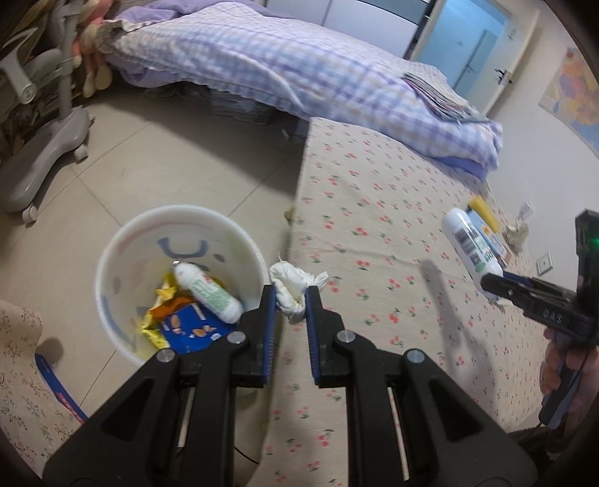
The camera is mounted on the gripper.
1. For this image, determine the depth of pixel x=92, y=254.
Depth: 44.4 cm.
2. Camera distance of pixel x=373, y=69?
Close to 43.4 cm.
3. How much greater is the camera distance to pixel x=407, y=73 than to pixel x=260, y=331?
I'd say 35.0 cm.
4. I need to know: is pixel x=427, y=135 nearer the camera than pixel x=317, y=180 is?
No.
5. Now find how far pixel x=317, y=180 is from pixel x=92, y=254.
Roughly 59.4 cm in a straight line.
